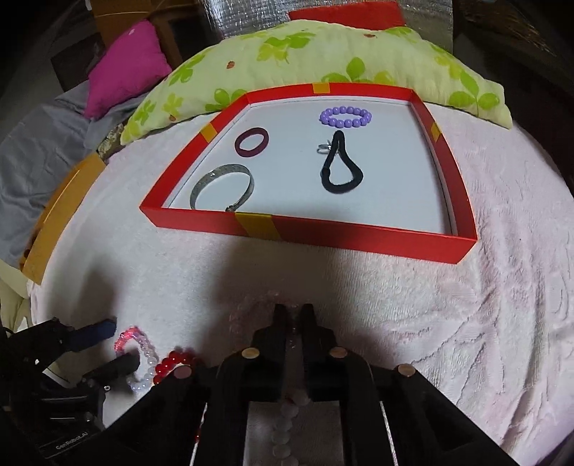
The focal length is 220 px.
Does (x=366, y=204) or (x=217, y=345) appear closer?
(x=217, y=345)

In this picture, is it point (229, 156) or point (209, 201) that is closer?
point (209, 201)

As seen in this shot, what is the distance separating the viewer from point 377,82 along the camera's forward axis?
25.2 centimetres

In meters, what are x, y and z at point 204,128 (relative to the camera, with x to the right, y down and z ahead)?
(-0.110, -0.158, 0.233)

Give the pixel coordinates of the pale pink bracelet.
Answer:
(258, 308)

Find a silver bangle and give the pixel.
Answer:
(222, 186)

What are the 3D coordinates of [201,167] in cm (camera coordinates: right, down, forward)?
(-10.2, -9.7, 22.5)

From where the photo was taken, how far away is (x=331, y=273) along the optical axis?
0.443 feet

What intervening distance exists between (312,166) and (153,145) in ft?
1.165

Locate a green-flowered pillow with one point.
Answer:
(323, 57)

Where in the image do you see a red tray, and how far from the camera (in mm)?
(358, 237), 124 mm

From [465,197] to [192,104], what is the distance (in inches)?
18.26

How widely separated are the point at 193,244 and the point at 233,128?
190 millimetres

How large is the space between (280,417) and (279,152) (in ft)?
0.723

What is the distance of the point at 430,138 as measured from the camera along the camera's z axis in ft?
0.576

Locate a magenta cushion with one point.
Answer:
(125, 68)

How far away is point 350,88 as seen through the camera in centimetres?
24.8

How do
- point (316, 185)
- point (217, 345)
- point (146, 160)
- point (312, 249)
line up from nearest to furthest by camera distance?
1. point (217, 345)
2. point (312, 249)
3. point (316, 185)
4. point (146, 160)

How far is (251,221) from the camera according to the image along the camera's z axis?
0.138 m

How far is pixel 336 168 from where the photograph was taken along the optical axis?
0.583ft

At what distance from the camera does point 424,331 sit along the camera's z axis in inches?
4.12

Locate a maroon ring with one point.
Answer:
(252, 142)

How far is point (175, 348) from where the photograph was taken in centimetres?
12.8
